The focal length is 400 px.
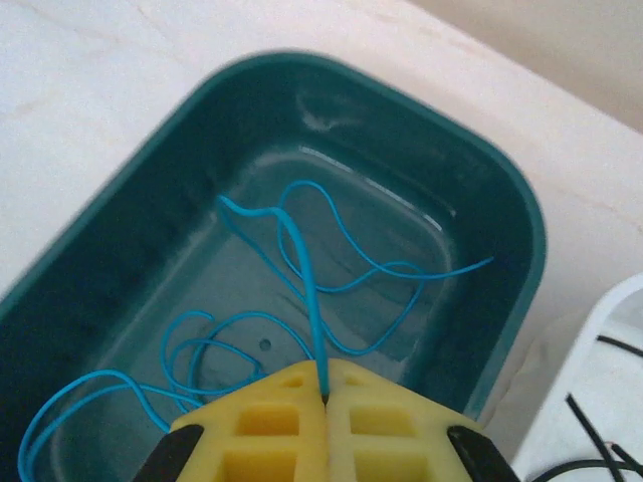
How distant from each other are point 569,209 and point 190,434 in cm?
24.3

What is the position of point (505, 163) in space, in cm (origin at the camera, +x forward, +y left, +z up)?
(16.4, -7.8, 3.3)

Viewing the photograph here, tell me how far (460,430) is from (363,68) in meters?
0.245

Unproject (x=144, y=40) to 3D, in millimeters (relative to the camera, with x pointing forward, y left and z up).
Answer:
(265, 119, 136)

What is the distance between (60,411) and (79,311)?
0.186 ft

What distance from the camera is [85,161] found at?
23.6cm

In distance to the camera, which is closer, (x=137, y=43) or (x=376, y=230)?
(x=376, y=230)

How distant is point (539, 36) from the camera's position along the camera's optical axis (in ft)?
0.825

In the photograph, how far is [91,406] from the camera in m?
0.189

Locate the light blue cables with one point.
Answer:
(306, 286)

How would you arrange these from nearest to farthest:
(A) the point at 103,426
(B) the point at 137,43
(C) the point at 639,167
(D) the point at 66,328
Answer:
1. (D) the point at 66,328
2. (A) the point at 103,426
3. (C) the point at 639,167
4. (B) the point at 137,43

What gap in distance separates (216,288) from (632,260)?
23.2 cm

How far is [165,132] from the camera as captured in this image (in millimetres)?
165

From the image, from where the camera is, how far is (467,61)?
0.264 meters

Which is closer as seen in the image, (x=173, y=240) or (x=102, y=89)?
(x=173, y=240)

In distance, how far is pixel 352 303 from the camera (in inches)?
8.18

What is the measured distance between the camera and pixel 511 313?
144 millimetres

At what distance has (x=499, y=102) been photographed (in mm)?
254
